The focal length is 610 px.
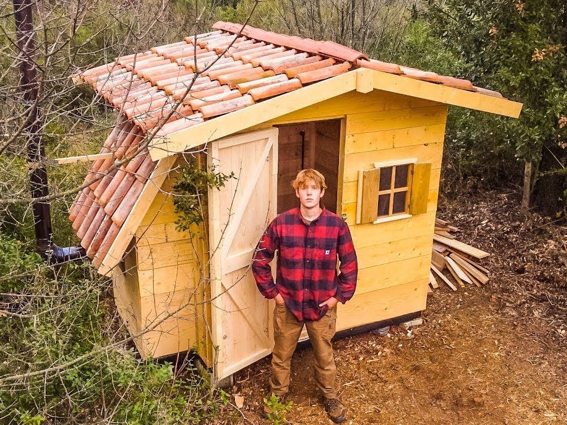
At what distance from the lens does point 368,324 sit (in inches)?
268

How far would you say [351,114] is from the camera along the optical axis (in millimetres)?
5806

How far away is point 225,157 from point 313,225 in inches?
37.7

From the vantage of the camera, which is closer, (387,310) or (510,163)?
(387,310)

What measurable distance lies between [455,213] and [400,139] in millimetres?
4075

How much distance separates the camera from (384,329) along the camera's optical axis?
6908 millimetres

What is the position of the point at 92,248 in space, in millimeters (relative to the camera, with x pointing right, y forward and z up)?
(-1770, 5665, -337)

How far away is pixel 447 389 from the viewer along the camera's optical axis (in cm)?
612

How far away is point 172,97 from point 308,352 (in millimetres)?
3043

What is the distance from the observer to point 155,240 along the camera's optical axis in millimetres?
5705

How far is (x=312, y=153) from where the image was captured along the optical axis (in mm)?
7841

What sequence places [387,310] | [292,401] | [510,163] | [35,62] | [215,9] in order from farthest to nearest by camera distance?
[215,9], [510,163], [387,310], [292,401], [35,62]

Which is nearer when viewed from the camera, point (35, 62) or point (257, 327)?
point (35, 62)

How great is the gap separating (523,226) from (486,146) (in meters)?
1.83

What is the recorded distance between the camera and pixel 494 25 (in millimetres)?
8248

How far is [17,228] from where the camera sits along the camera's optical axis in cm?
778

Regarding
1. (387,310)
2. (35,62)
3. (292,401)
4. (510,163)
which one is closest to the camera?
(35,62)

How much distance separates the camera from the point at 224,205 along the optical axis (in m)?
5.36

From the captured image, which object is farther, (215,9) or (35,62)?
(215,9)

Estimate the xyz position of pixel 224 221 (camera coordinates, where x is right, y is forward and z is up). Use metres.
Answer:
(-0.52, 5.41, -0.08)

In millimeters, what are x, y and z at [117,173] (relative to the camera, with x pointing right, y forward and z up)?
(-1653, 6102, 392)

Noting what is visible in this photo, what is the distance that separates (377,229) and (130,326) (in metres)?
2.85

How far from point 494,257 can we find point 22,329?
6.16 m
